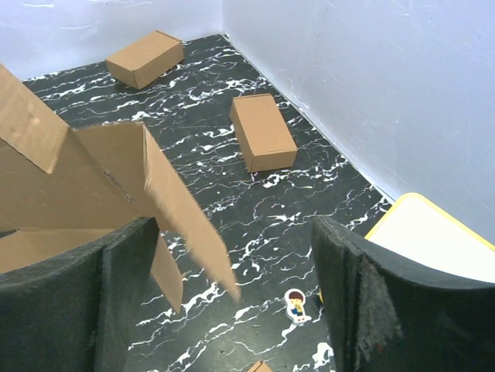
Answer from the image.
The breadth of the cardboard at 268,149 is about one hundred four millimetres.
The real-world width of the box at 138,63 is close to one hundred twelve millimetres.
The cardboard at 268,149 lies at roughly five hundred ninety-eight millimetres from the camera.
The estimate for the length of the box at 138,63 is one hundred ninety-seven millimetres.
